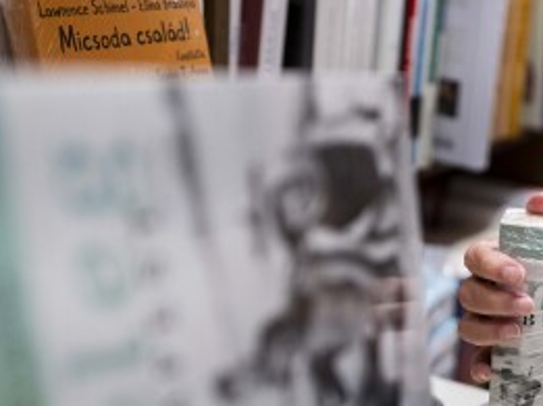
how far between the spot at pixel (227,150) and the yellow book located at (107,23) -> 14.4 inches
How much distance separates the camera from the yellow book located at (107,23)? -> 36.9 inches
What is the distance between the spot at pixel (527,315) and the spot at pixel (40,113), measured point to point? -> 16.4 inches
